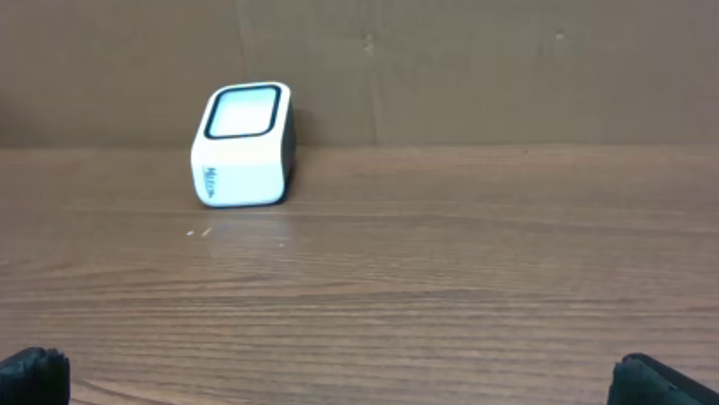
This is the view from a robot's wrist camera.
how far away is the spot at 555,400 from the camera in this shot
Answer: 31.6 cm
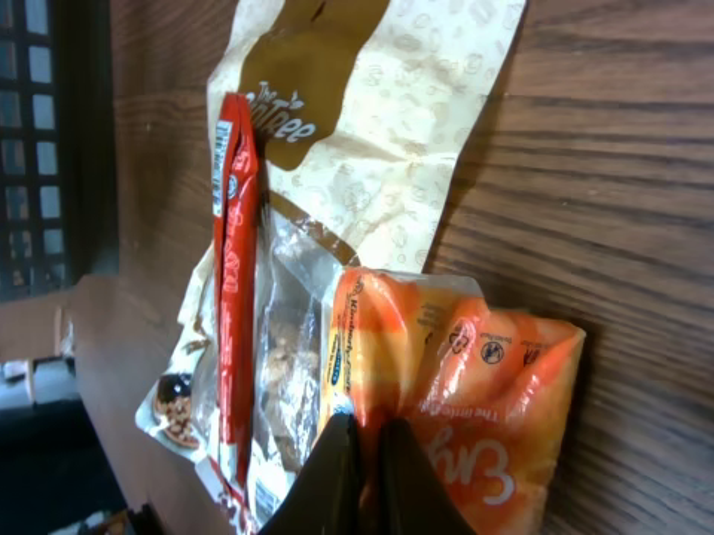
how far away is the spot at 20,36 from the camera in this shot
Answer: 37.9 cm
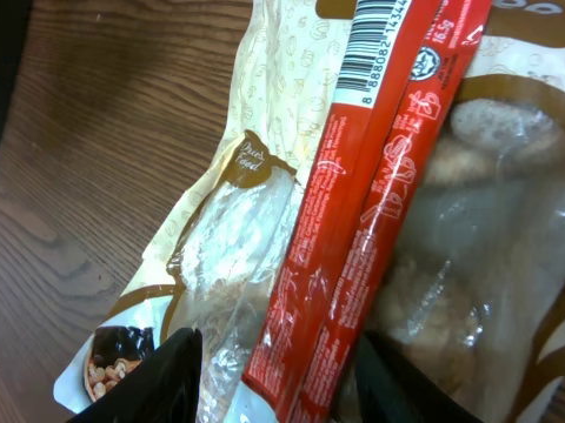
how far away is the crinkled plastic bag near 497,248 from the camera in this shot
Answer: 8.7 cm
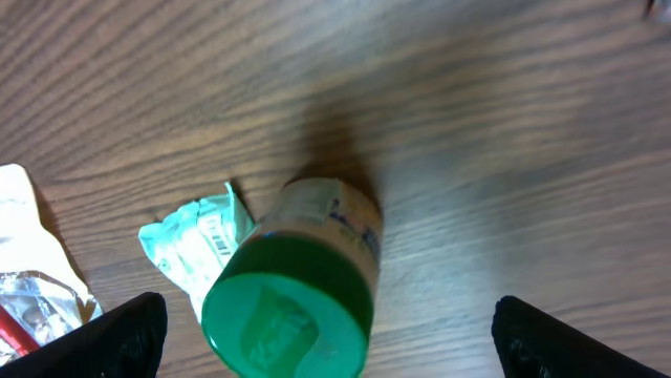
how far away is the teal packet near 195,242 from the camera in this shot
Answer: 20.0 cm
